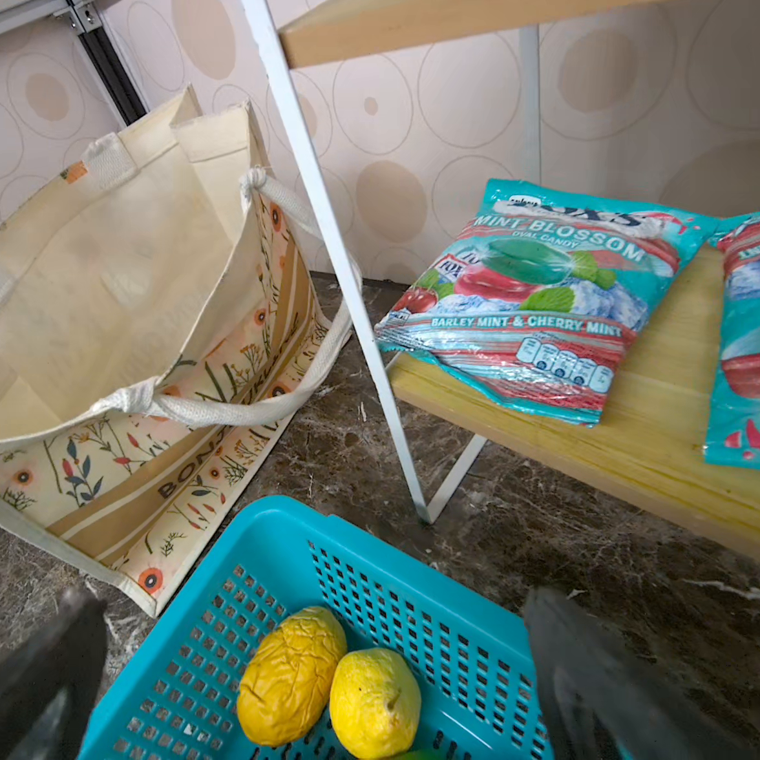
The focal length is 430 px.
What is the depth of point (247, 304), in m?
0.324
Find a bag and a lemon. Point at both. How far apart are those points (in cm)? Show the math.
Bag: pixel (73, 379), depth ≈ 39.5 cm
Lemon: pixel (285, 686), depth ≈ 27.4 cm
Difference in the image plane ≈ 27.0 cm
Depth difference = 39.5 - 27.4 = 12.1 cm
Total distance = sqrt(difference in the image plane^2 + depth difference^2) = sqrt(27.0^2 + 12.1^2) = 29.6 cm
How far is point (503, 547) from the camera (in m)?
0.336
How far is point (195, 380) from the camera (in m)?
0.299
